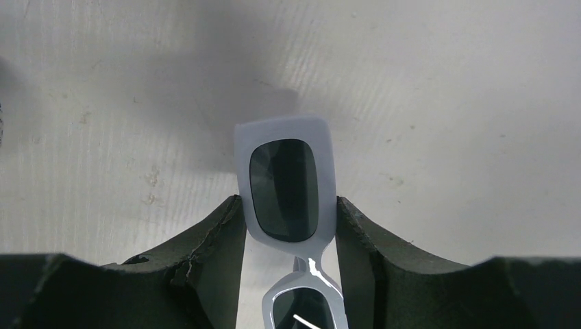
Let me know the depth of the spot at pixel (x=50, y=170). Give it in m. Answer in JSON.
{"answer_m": 0.143}
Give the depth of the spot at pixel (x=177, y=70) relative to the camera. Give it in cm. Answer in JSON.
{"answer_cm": 13.6}
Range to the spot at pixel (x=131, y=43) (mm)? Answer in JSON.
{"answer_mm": 127}
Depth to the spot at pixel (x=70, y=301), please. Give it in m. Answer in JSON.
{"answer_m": 0.036}
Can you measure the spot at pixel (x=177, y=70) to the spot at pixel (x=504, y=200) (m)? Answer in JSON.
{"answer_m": 0.259}
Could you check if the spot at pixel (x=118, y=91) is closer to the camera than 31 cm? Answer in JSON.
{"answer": true}
